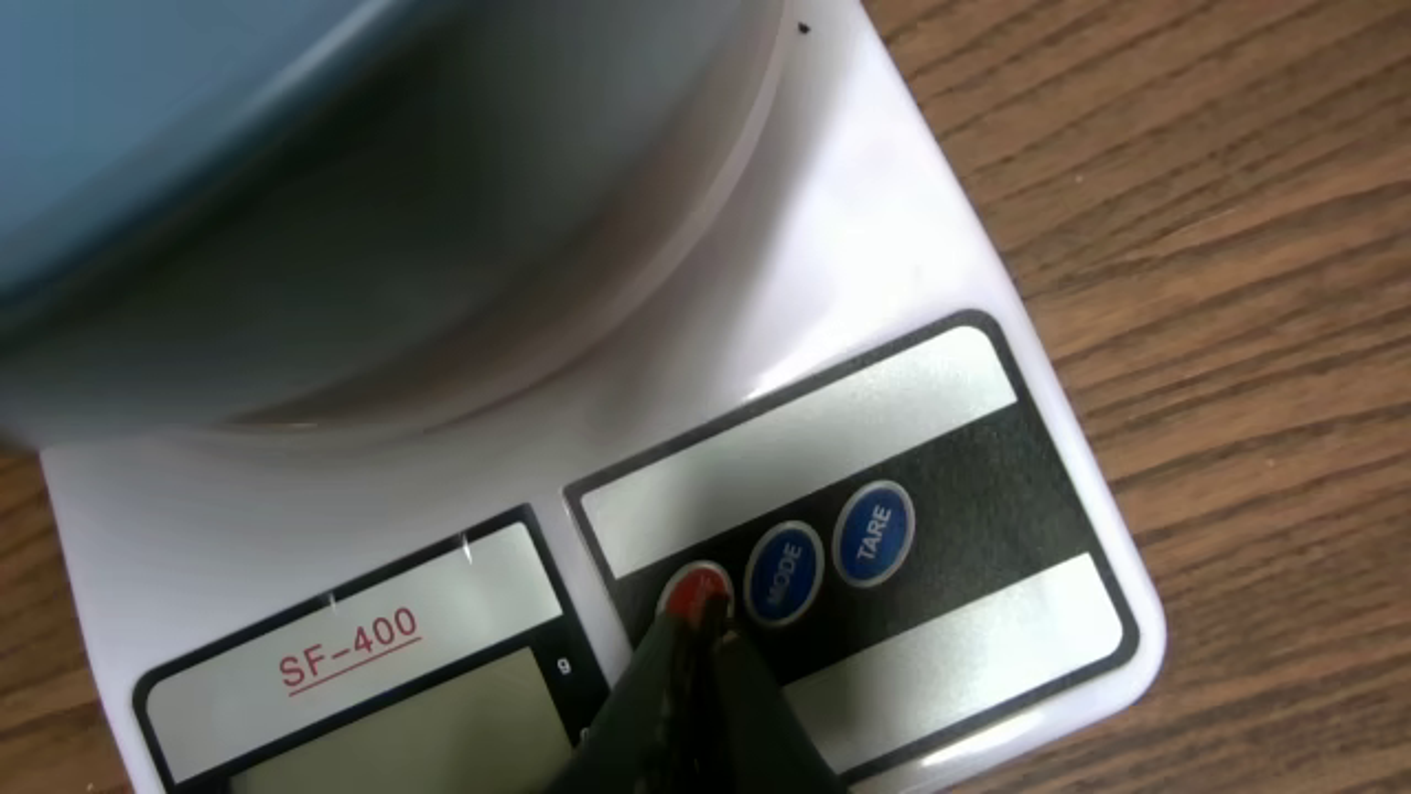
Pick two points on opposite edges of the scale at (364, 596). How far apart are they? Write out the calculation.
True size ≈ 15.1 cm
Edge pixels: (118, 739), (1025, 316)
Apparent size = √((1025 - 118)² + (739 - 316)²) = 1001 px
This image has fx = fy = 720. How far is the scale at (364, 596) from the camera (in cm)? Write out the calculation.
Depth = focal length × true size / apparent size = 720 × 15.1 / 1001 = 10.9 cm
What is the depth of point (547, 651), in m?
0.106
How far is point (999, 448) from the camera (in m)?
0.104
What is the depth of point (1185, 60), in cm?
13.1
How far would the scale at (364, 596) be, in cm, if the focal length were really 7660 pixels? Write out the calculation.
Depth = focal length × true size / apparent size = 7660 × 15.1 / 1001 = 115.6 cm
